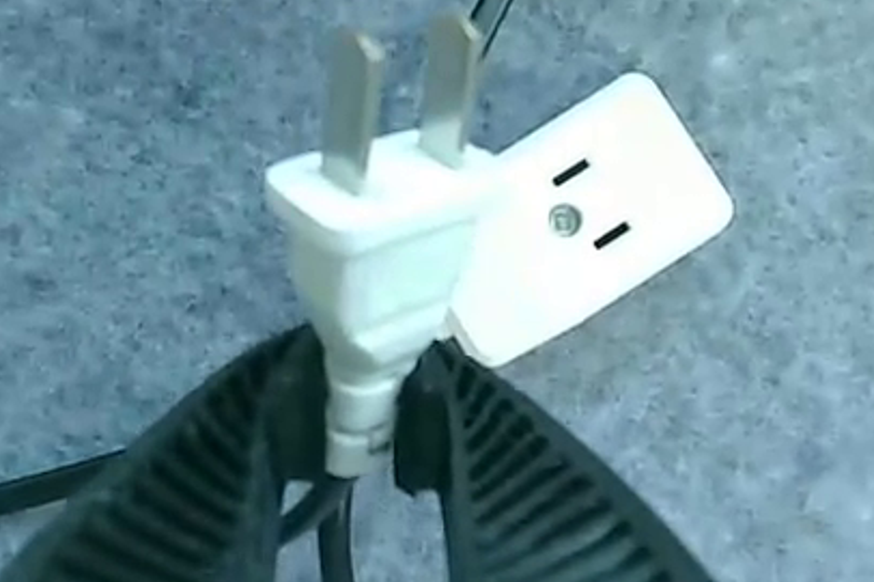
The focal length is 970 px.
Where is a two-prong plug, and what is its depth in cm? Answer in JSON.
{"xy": [371, 236], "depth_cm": 10.0}
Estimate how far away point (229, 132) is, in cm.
16.9
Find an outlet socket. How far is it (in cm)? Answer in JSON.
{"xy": [595, 216], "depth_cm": 15.2}
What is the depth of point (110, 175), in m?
0.167
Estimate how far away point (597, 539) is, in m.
0.091
